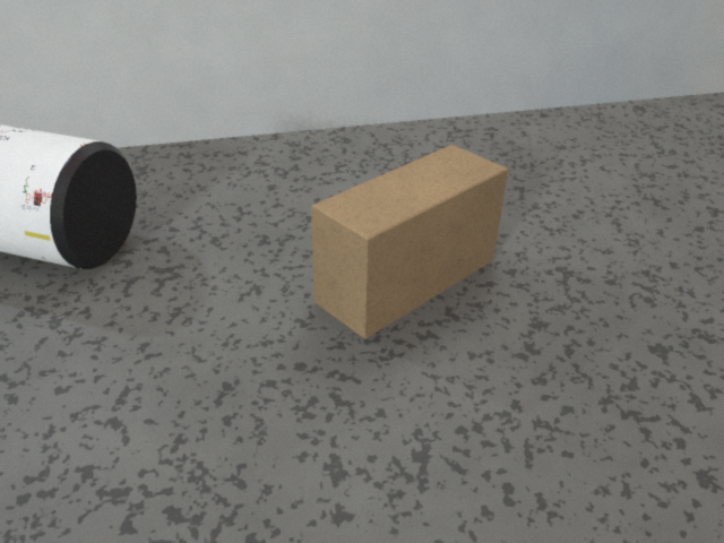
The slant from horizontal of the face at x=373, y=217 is 0 degrees.
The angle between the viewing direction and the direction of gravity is 54 degrees.
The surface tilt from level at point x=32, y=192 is 53 degrees.
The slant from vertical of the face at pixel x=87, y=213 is 0 degrees.
